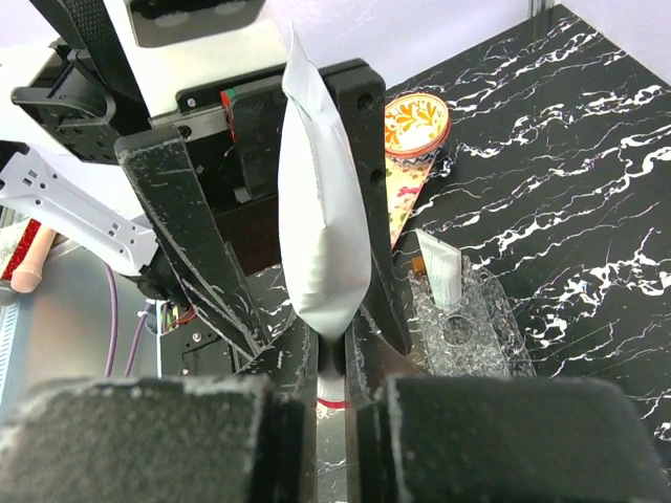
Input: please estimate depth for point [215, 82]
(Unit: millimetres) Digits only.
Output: 151
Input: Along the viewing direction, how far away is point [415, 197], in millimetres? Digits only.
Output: 634
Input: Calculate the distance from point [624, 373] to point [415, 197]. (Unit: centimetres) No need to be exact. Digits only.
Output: 35
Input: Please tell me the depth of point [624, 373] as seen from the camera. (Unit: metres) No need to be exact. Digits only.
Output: 0.44
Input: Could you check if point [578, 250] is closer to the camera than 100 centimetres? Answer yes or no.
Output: yes
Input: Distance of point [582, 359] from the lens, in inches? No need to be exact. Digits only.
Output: 18
